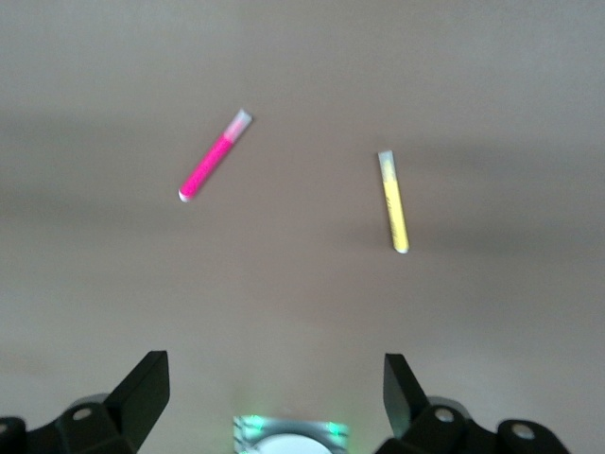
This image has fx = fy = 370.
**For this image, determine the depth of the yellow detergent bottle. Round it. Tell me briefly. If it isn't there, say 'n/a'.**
n/a

**Is point (x=42, y=393) farther from the camera than the slim magenta pen, or is it the other way around? Tell me briefly. If it isn't there, say 'n/a'.**
I think point (x=42, y=393).

